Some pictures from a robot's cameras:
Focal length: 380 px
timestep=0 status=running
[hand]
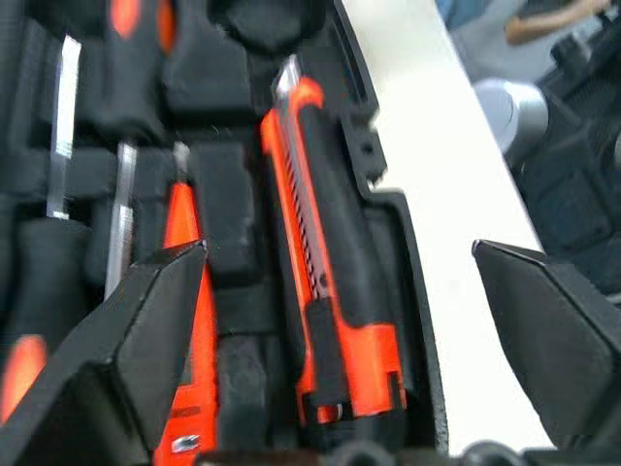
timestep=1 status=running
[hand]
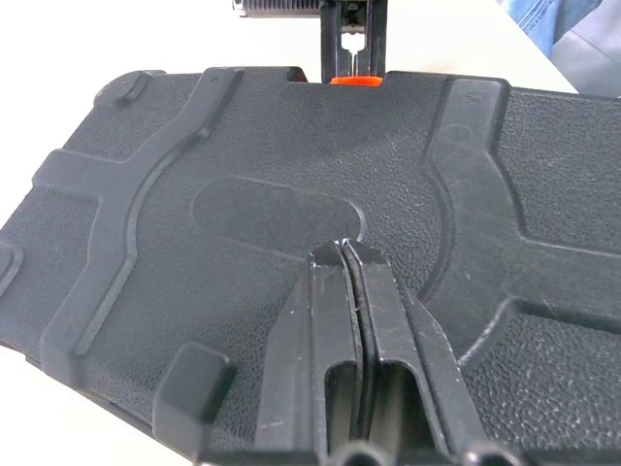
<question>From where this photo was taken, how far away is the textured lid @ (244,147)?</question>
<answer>~13.9 cm</answer>
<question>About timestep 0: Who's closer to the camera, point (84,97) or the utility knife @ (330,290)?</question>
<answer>The utility knife @ (330,290)</answer>
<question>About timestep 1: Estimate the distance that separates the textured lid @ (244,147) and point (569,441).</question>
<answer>~12.3 cm</answer>
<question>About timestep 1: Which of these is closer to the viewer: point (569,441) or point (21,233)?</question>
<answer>Point (569,441)</answer>
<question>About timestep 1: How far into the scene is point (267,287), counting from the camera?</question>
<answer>~11.0 cm</answer>
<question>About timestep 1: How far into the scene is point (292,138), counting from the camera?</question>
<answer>~13.4 cm</answer>
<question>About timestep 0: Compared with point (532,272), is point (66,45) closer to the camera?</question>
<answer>Nope</answer>
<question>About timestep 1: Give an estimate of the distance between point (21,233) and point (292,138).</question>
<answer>~11.5 cm</answer>
